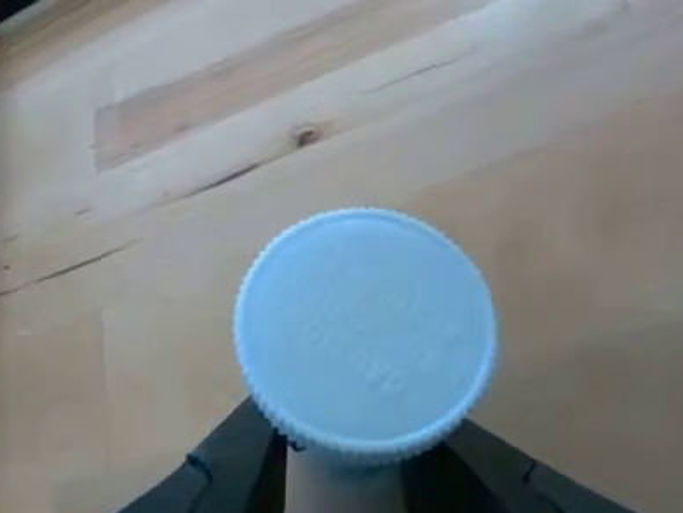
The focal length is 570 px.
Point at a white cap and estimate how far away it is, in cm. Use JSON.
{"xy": [363, 307], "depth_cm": 6.4}
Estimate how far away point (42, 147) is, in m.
0.174
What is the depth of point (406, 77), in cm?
13.4
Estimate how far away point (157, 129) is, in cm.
15.9
